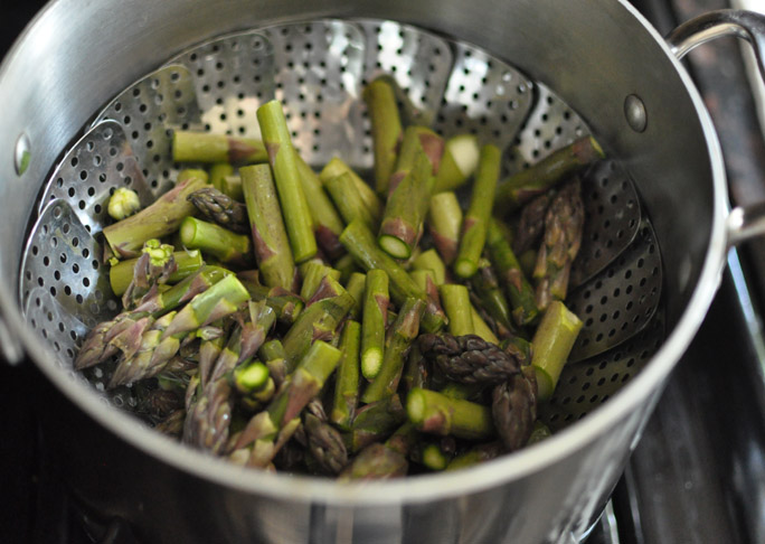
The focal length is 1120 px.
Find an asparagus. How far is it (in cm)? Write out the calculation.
Location: (287, 180)
Opposite edges: (267, 102), (307, 260)
Size in the image = √((307 - 267)² + (260 - 102)²) = 163 px
Actual size ≈ 4.8 cm
Depth = focal length · actual size / size in the image = 1120 · 4.8 / 163 = 33.0 cm
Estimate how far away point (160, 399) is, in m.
0.305
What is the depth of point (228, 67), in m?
0.341
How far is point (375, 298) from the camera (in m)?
0.316
